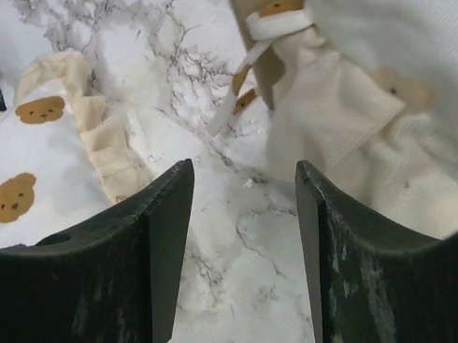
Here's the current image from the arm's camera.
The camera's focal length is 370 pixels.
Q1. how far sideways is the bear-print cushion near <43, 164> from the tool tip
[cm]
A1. 16.4 cm left.

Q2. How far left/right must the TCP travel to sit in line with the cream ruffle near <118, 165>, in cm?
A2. 11.3 cm left.

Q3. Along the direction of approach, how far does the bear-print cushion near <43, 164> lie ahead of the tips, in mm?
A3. 80 mm.

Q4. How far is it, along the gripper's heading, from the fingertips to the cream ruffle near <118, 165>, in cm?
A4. 9.3 cm.

